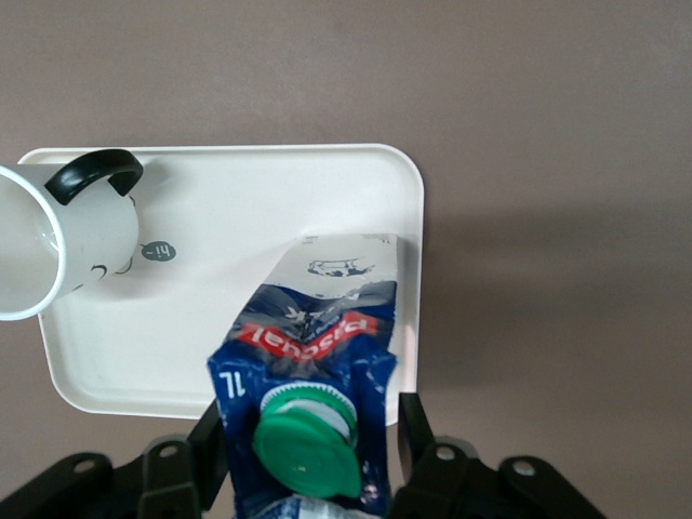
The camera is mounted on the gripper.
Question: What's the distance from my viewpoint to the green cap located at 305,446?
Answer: around 11.9cm

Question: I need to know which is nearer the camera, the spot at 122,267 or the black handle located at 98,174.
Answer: the black handle located at 98,174

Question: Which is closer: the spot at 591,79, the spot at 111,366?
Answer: the spot at 591,79

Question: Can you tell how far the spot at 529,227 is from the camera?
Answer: around 29.6cm

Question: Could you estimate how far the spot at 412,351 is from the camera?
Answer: around 32.2cm

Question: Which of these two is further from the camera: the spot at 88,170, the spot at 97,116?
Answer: the spot at 97,116

